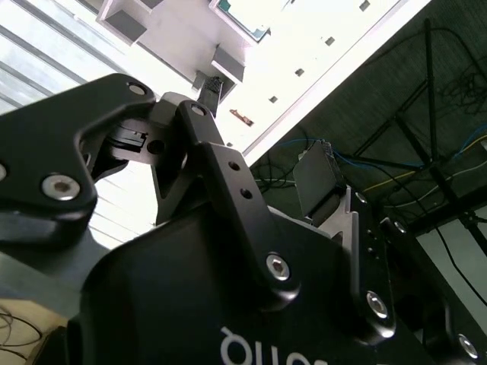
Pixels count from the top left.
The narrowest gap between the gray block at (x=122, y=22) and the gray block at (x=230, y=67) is 0.07 m.
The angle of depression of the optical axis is 49°.
